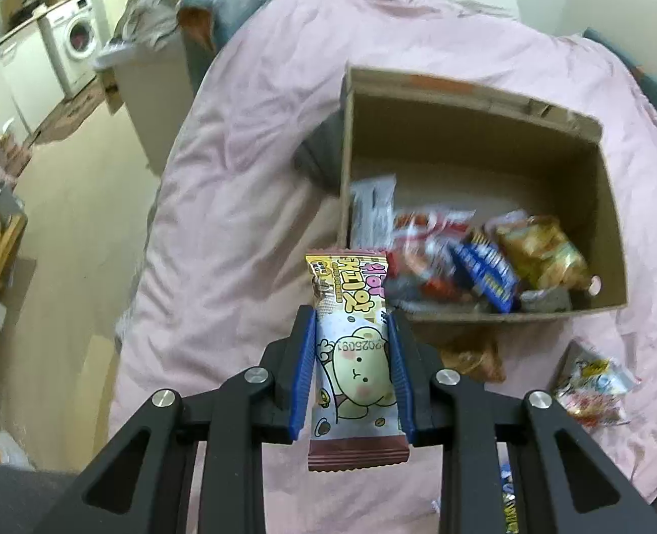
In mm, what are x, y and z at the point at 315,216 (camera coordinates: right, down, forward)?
(-14, -55, 338)

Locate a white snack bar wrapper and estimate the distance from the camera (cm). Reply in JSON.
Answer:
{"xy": [352, 348], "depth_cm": 11.1}

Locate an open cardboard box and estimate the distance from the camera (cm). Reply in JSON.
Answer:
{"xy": [475, 127], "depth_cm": 25.3}

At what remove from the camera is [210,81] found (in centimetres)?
36.6

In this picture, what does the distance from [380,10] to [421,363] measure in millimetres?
980

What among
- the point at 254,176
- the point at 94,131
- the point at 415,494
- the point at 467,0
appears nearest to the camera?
the point at 415,494

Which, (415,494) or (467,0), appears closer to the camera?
(415,494)

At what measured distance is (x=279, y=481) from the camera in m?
0.21

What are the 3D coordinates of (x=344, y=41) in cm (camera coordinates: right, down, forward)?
(2.7, -47.4, 53.4)

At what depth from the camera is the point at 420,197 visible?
31.8 centimetres

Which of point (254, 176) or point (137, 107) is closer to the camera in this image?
point (254, 176)

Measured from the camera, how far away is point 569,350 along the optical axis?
0.25 metres

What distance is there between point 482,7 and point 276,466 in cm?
167.0

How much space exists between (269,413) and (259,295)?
0.22 meters

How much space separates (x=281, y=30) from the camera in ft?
1.39

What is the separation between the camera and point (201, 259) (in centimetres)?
30.8

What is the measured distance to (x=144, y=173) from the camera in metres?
1.06

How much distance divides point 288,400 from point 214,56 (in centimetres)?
49.9

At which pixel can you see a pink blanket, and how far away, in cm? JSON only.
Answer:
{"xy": [258, 157], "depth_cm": 38.3}

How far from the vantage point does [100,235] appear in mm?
928
